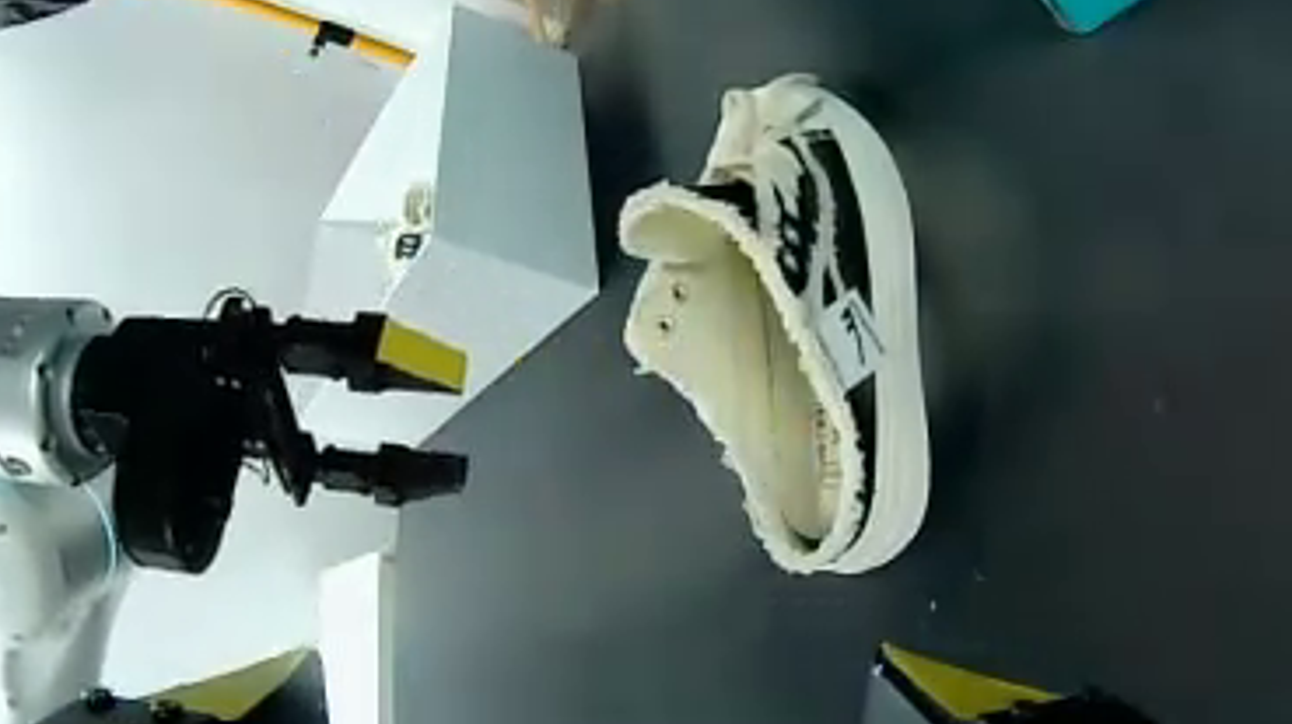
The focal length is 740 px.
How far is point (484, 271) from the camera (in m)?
0.518
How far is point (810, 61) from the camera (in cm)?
41.1
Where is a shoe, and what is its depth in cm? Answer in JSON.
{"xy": [793, 330], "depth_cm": 28.3}
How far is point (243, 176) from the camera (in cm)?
165.7
